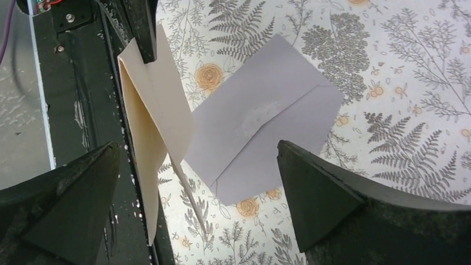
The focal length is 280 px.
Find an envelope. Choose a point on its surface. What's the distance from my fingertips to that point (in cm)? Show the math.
Where the fingertips would meet: pixel (198, 147), depth ≈ 14.9 cm
Envelope: pixel (276, 103), depth ≈ 38.6 cm
Forward = object depth - fingertip depth = 38.6 - 14.9 = 23.7 cm
Right of the fingertips ≈ 10.6 cm
Down from the fingertips ≈ -3.1 cm
Total distance = √(forward² + right² + down²) = √(23.7² + 10.6² + (-3.1)²) = 26.1 cm
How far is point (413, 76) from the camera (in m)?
0.36
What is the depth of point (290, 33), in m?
0.40
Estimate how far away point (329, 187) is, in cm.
8.9
